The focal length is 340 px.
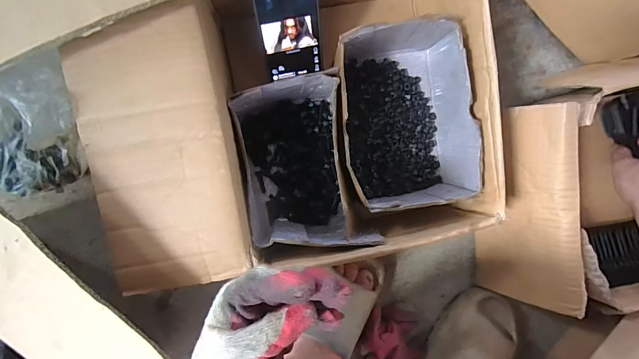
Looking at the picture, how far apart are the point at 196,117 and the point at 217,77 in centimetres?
4.8

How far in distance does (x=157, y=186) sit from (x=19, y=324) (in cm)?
17.2

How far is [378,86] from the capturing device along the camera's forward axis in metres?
0.465

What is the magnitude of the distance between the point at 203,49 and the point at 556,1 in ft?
1.608

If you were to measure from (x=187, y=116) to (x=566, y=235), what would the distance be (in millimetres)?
450

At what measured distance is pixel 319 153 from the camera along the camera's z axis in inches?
18.40

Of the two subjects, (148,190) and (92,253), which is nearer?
(148,190)

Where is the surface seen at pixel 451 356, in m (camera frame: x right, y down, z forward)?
(0.185, 0.248, 0.481)

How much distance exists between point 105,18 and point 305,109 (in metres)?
0.238

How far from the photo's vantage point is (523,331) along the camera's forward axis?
0.564 m

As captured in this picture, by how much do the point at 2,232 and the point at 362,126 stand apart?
379 mm

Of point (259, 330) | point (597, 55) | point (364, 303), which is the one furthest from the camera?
point (597, 55)

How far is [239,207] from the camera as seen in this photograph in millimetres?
351

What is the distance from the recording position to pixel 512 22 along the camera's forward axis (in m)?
0.517

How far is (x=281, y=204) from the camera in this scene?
0.475 meters

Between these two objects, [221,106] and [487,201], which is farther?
[487,201]

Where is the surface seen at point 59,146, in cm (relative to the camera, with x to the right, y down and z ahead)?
(-31.8, -4.0, 42.1)

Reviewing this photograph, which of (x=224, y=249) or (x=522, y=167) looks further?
(x=522, y=167)

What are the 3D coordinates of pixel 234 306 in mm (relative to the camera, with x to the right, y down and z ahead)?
(-66, 98, 265)

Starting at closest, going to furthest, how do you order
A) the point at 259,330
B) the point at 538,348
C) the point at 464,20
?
the point at 259,330 → the point at 464,20 → the point at 538,348

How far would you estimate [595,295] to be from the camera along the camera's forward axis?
1.382 ft

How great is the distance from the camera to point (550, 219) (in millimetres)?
419

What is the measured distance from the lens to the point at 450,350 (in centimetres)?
48.6
